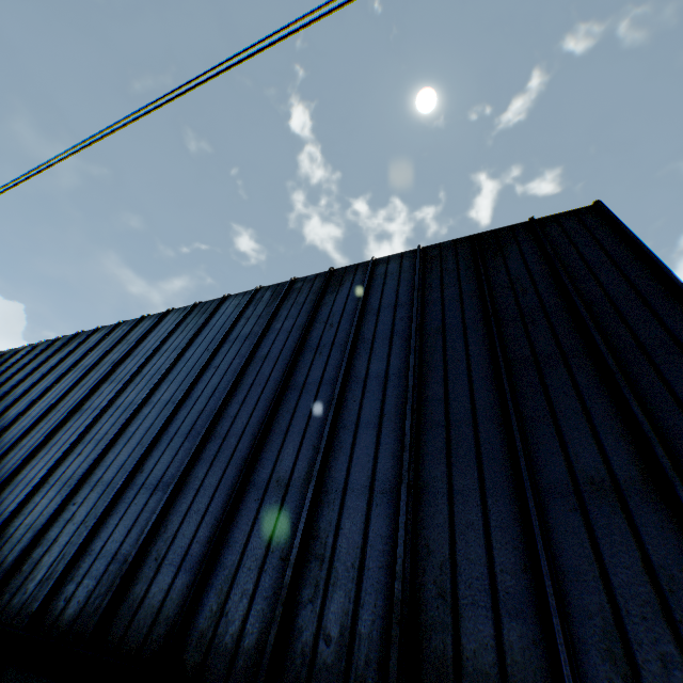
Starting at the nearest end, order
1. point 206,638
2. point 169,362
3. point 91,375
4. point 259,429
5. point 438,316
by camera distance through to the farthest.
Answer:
point 206,638
point 259,429
point 438,316
point 169,362
point 91,375

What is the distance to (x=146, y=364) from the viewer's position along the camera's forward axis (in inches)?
426

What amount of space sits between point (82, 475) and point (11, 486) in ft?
8.82

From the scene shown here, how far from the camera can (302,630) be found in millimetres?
3951

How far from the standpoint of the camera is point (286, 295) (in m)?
11.0

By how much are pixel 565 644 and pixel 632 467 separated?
205cm

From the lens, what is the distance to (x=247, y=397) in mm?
7652

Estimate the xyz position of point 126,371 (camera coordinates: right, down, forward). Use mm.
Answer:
(-6897, 976, 10953)

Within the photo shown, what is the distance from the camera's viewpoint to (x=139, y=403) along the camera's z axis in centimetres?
892

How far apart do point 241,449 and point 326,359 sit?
256 cm

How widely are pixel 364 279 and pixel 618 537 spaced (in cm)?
771

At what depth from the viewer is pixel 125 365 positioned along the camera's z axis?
11.4 meters

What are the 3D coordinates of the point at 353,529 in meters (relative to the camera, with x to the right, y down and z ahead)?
(0.17, 2.54, 4.60)

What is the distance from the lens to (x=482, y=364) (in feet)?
19.5

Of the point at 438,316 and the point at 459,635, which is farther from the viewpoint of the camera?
the point at 438,316

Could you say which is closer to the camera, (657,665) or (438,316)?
(657,665)

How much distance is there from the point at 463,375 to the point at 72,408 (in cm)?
1135

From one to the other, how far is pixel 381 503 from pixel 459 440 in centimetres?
145

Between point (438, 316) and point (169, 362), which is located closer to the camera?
point (438, 316)

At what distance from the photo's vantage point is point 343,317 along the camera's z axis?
28.6 ft

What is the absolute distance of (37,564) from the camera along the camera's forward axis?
6172 mm

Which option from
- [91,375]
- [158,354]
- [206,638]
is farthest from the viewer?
[91,375]

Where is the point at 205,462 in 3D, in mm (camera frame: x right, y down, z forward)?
(-2621, 2333, 6578)
